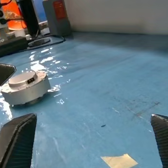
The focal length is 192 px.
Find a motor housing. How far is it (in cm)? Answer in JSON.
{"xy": [26, 87], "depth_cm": 32.4}
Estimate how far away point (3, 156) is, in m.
0.065
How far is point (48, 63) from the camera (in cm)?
57.8
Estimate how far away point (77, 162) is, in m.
0.207
